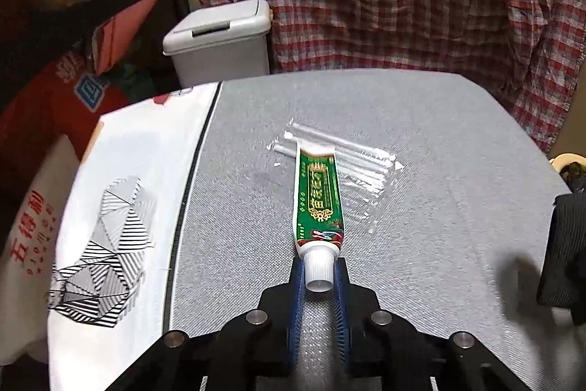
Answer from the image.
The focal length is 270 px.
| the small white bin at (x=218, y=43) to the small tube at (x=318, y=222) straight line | 15.1 in |
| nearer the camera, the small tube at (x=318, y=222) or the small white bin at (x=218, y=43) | The small tube |
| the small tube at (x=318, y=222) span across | 1.0 in |
